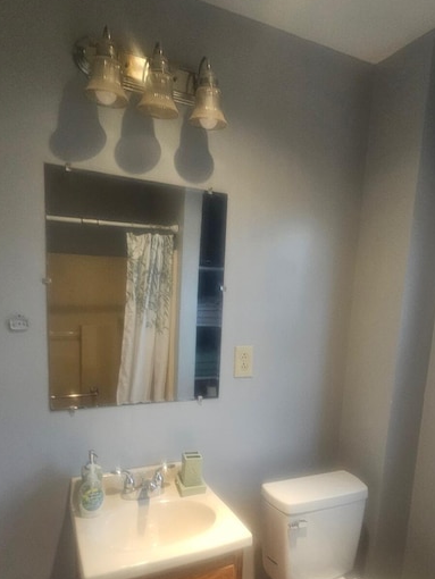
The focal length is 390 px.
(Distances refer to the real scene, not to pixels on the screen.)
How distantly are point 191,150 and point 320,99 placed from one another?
1.97 feet

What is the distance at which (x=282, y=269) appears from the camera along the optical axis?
5.18 ft

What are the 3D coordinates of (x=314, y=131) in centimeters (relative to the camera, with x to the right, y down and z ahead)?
(38, -59, 165)

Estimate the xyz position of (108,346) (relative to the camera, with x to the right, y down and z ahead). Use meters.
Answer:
(-0.37, 0.21, 1.30)

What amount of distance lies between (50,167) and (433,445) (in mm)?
1717

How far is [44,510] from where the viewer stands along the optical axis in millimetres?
1167

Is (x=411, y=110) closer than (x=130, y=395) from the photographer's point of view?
No

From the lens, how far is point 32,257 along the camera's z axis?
1.21 m

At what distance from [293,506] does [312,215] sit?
113 cm

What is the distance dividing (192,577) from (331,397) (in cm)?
98

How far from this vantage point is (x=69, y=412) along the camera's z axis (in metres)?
1.23

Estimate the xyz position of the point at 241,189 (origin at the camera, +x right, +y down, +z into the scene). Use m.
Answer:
(0.09, -0.35, 1.51)

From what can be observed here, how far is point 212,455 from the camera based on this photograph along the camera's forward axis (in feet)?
4.73

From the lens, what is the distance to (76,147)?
1.28 metres

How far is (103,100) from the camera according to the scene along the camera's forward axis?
3.92 feet

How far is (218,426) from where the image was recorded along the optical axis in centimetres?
145

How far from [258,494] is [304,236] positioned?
3.57 feet

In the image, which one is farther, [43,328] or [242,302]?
[242,302]

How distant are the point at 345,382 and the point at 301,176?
889mm

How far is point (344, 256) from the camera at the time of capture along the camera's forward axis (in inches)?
67.5

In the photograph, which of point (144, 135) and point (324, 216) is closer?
point (144, 135)
